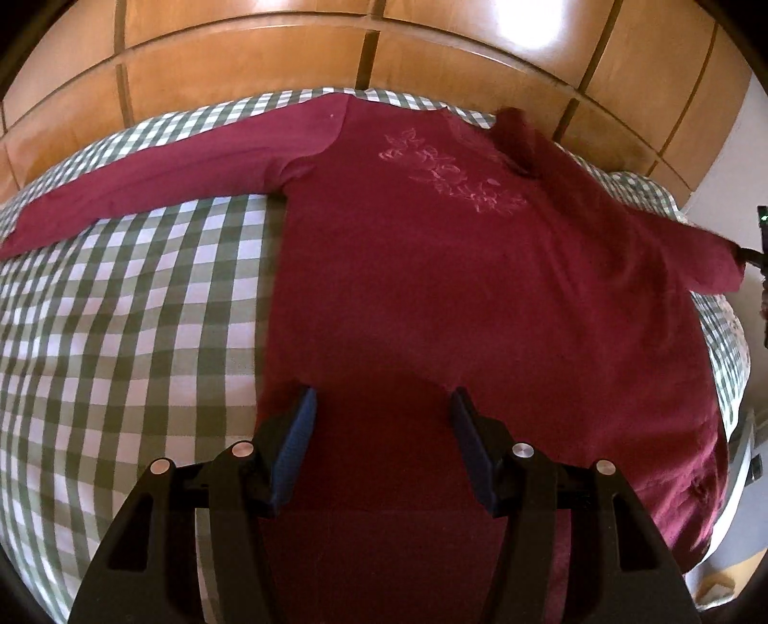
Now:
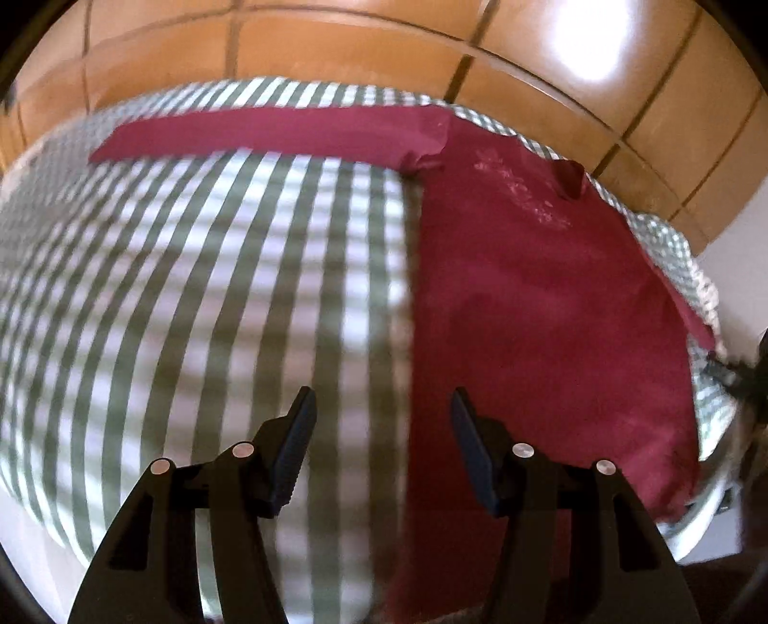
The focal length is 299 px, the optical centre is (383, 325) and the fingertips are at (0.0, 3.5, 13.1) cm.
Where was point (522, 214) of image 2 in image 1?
[448, 204]
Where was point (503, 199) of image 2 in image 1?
[417, 190]
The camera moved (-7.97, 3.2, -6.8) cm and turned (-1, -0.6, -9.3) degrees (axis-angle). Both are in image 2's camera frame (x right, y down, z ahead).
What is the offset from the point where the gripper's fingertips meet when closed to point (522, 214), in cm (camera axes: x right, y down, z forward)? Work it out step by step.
In image 1: (448, 204)
Lens distortion: too large to triangulate
Estimated depth ≈ 26.1 cm
Right of the camera ≈ 13.9 cm
Down from the camera ≈ -11.1 cm
Offset = (right, down, depth) − fingertips = (13.9, -11.1, 26.1) − (0.0, 3.5, 13.1) = (13.9, -14.6, 13.0) cm
Is that point where the fingertips would close? no
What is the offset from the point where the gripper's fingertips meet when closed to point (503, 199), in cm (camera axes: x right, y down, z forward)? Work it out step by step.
In image 1: (417, 190)
Lens distortion: too large to triangulate
Estimated depth ≈ 26.5 cm
Right of the camera ≈ 12.2 cm
Down from the camera ≈ -12.7 cm
Offset = (right, down, depth) − fingertips = (12.2, -12.7, 26.5) − (0.0, 3.5, 13.1) = (12.2, -16.2, 13.4) cm
Is that point where the fingertips would close? no
